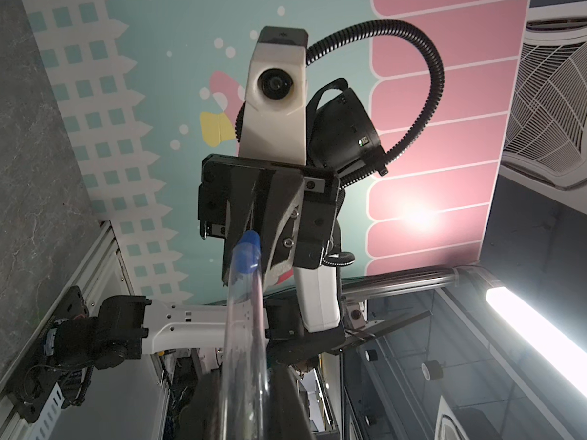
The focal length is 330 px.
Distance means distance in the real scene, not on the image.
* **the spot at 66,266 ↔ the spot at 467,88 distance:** 34 inches
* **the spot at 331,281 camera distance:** 18 inches
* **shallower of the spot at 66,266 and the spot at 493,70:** the spot at 66,266
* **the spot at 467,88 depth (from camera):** 30 inches
